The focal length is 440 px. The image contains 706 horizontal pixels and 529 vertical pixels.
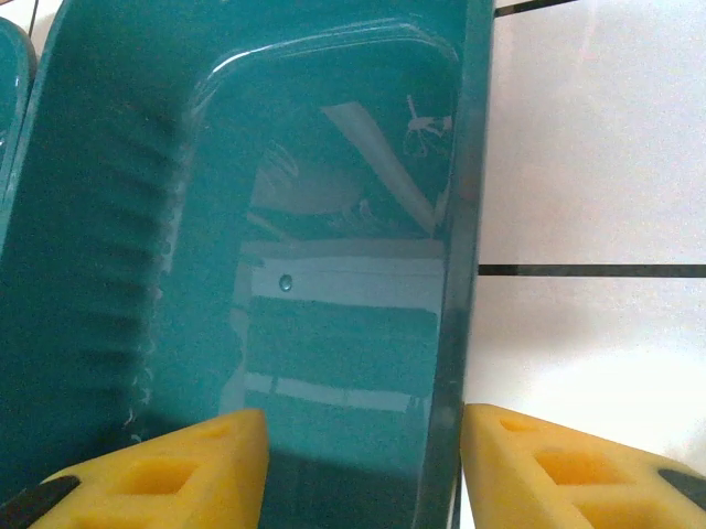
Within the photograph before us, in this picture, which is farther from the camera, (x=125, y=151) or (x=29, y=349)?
(x=125, y=151)

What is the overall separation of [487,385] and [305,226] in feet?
0.302

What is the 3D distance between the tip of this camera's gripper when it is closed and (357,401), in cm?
6.4

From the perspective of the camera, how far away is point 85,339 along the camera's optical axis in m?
0.176

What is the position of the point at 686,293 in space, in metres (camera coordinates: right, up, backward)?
(0.097, -0.007, -0.125)

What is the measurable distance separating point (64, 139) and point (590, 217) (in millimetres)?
193

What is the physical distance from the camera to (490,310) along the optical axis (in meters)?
0.146

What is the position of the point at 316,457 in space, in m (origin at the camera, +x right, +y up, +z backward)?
(-0.013, -0.069, -0.159)

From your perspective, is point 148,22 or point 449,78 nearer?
point 449,78

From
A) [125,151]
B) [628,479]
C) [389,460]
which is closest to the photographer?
[628,479]

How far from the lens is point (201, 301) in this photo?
19.3 centimetres

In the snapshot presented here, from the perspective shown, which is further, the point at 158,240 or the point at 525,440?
the point at 158,240

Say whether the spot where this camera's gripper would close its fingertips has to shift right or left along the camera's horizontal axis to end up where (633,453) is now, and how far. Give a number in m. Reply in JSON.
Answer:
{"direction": "right", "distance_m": 0.041}

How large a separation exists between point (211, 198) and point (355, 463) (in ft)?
0.429

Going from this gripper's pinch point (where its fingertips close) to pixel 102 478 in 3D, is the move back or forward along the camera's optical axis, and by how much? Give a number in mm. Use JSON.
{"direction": "back", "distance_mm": 30}

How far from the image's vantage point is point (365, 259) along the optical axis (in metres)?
0.165

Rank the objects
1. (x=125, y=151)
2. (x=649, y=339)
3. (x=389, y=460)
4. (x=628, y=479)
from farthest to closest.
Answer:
(x=125, y=151) → (x=389, y=460) → (x=649, y=339) → (x=628, y=479)

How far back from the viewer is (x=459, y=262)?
8.7 centimetres

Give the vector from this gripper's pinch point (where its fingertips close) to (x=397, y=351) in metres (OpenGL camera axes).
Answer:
(0.014, 0.006, -0.060)

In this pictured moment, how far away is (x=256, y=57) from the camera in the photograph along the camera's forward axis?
0.205 metres

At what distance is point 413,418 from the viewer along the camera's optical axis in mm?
147

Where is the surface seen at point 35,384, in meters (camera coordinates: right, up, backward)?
(-0.117, -0.043, -0.160)

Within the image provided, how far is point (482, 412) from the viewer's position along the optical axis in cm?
8.3

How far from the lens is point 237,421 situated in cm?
8.2

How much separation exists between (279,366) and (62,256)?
0.095 meters

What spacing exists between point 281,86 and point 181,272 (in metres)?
0.097

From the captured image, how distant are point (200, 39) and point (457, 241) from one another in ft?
0.583
